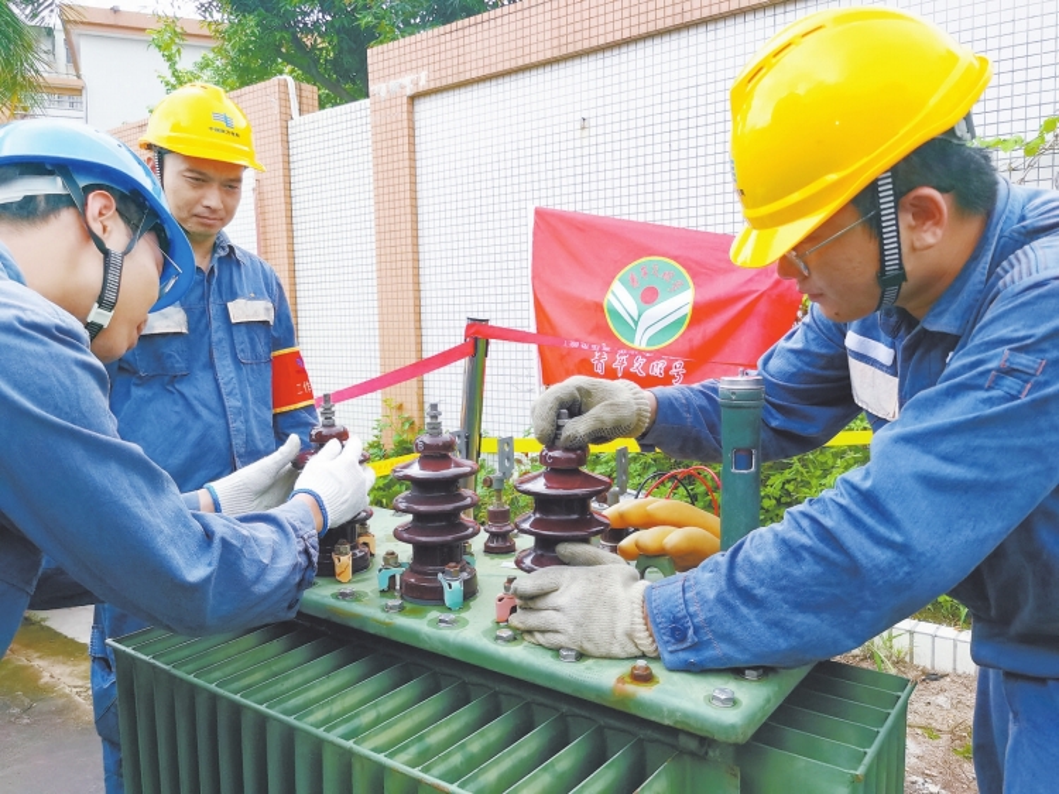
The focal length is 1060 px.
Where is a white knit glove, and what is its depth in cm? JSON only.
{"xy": [585, 605], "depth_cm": 120.3}
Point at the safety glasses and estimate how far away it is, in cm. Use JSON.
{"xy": [802, 257], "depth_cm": 126.1}
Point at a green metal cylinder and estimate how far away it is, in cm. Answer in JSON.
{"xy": [740, 455], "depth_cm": 131.5}
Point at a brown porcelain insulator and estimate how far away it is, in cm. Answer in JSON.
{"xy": [435, 516], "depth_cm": 139.4}
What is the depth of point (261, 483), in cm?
157.2
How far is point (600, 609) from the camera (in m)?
1.196
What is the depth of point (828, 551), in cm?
109.3
